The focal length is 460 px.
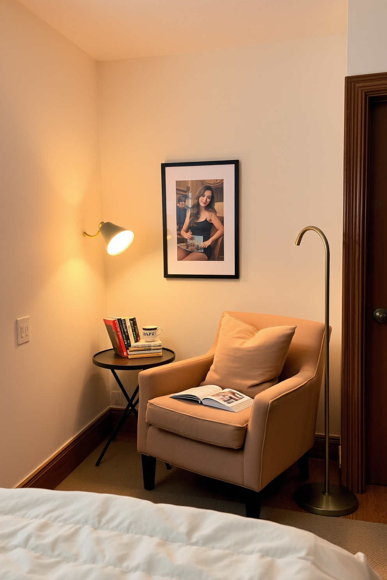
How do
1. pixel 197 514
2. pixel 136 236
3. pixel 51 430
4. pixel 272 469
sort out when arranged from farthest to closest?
pixel 136 236 → pixel 51 430 → pixel 272 469 → pixel 197 514

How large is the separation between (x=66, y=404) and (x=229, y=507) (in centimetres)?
114

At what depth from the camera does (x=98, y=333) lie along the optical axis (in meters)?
3.28

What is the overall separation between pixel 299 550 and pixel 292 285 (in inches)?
86.6

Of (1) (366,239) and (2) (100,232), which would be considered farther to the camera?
(2) (100,232)

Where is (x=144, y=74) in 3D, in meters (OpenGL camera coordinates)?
(-0.34, 1.47, -3.14)

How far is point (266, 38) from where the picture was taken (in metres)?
2.83

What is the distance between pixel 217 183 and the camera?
3.06 metres

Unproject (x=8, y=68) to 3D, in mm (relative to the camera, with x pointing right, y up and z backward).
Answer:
(-903, 1082, -2252)

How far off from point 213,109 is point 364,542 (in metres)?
2.61

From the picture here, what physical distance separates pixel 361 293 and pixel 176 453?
1287 millimetres

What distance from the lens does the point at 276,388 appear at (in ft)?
7.23

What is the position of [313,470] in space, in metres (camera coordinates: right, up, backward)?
(0.74, -1.11, -2.83)

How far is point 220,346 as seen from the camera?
2.68 meters

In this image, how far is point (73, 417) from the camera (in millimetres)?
2920

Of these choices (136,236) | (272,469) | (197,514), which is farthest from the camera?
(136,236)

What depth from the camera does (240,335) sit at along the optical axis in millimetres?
2660

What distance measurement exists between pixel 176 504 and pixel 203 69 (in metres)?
2.66

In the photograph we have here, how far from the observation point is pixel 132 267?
3318mm

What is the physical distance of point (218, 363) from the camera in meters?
2.64

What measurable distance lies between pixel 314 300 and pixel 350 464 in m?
0.99

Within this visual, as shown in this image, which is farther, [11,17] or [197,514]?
[11,17]
